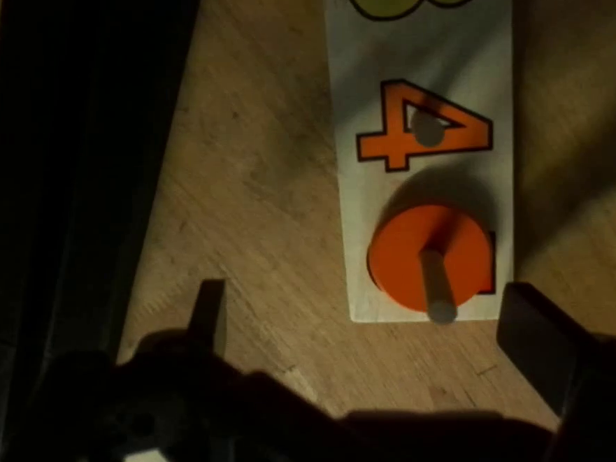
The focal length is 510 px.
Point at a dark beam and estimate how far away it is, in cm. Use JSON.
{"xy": [77, 152], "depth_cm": 19.2}
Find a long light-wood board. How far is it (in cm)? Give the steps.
Position in the image: (371, 61)
Edge pixels: (336, 149), (513, 148)
Size in pixels = √((513 - 336)² + (149 - 148)²) = 177 px
Real size ≈ 5.5 cm
Distance = focal length · real size / size in pixels = 510 · 5.5 / 177 = 15.8 cm
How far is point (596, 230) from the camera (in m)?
0.166
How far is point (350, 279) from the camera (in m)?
0.180
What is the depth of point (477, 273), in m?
0.159
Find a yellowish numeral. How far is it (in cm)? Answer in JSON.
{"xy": [378, 3], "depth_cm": 15.8}
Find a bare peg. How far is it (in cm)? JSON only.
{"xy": [427, 129], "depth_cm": 16.4}
